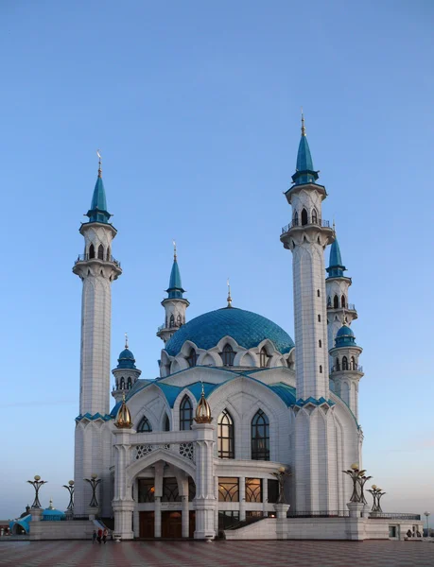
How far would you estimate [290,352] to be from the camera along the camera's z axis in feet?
188

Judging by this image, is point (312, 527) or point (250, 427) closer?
point (312, 527)

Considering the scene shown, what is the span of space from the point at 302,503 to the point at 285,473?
6.82 feet

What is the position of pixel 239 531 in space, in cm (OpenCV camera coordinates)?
(128, 1402, 4147)

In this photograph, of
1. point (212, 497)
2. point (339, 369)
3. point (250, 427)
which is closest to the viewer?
point (212, 497)

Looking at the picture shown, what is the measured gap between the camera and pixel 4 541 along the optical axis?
47.0m

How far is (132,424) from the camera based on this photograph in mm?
49812

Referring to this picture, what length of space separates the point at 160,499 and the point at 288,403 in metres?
10.6

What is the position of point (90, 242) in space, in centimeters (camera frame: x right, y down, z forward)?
(-962, -312, 5575)

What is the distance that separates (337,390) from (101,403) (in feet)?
66.2

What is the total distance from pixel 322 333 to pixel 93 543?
63.5ft

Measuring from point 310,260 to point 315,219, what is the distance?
120 inches

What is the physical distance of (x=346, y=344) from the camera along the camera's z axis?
60.9 meters

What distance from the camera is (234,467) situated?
45.5 metres

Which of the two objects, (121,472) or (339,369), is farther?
(339,369)

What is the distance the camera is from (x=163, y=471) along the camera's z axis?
147 feet

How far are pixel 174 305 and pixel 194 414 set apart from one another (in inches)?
866

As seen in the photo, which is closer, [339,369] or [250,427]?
[250,427]

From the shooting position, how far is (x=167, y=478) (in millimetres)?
44969

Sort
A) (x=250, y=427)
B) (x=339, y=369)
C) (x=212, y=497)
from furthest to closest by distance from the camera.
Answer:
(x=339, y=369) > (x=250, y=427) > (x=212, y=497)

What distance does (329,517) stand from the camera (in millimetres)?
42562

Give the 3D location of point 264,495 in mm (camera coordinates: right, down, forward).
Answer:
(2986, 13405, 46375)

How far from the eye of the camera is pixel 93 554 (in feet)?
99.6
